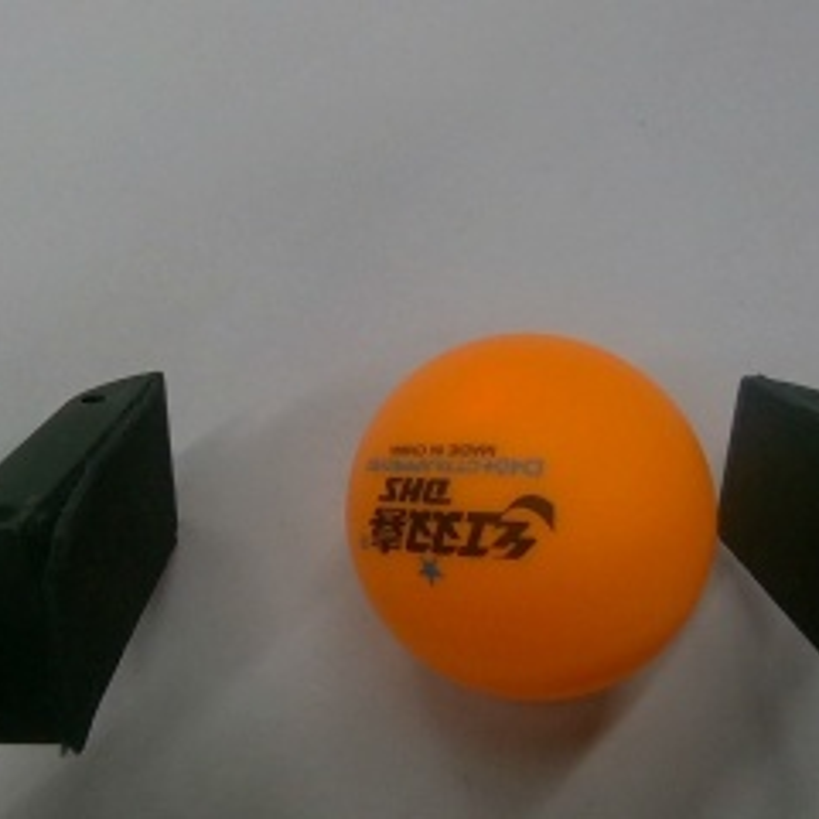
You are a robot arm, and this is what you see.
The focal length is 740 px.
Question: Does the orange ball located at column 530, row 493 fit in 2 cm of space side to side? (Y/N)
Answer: N.

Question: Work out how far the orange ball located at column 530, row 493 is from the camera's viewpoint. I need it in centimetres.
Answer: 6.6 cm.

